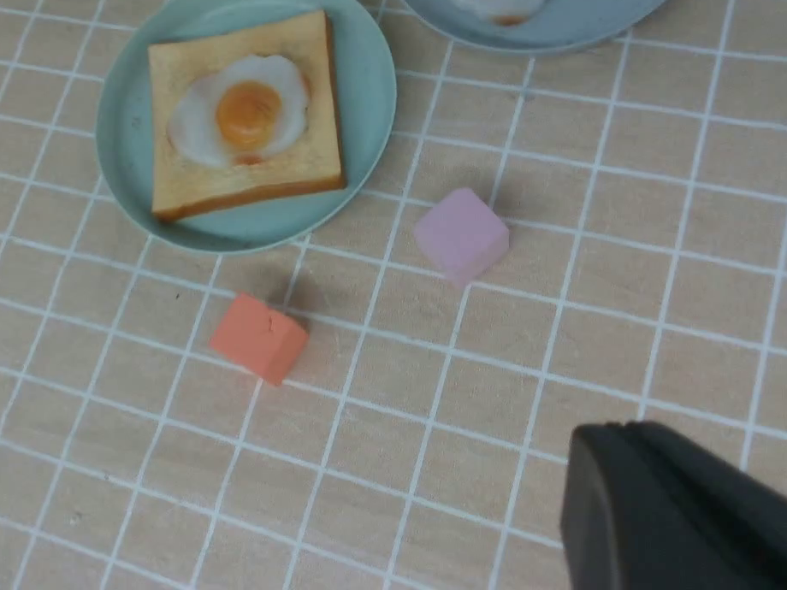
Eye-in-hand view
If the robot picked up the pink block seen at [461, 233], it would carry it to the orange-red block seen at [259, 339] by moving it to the left in the frame.
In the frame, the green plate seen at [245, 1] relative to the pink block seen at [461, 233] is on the left.
